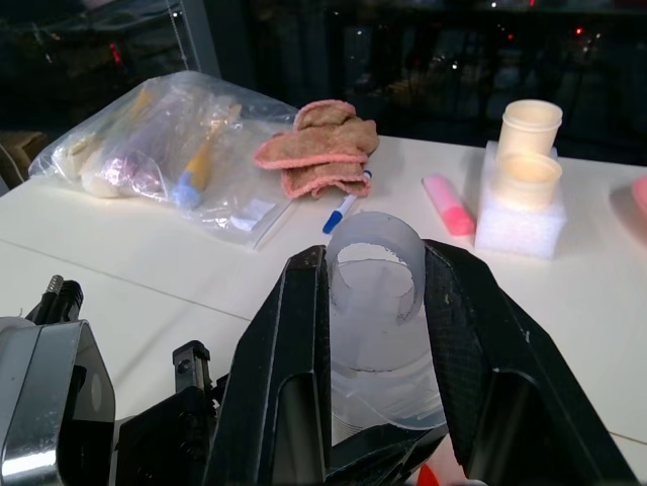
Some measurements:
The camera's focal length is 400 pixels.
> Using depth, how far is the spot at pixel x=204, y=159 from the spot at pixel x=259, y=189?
about 9.7 cm
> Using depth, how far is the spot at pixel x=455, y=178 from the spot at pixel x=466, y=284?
about 48.3 cm
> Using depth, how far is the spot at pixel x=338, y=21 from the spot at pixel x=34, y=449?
about 104.5 cm
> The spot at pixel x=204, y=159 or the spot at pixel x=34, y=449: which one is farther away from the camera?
the spot at pixel x=204, y=159
